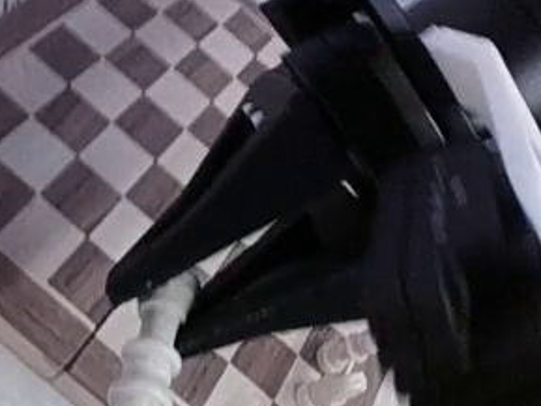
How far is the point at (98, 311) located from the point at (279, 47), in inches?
9.3 inches.

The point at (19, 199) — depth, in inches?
10.9 inches.

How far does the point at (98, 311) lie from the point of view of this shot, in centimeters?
27.4 centimeters.

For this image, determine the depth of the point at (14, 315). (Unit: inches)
9.9 inches.

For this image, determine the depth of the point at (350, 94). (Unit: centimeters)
14.3 centimeters.

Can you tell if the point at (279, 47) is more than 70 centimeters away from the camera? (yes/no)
No.

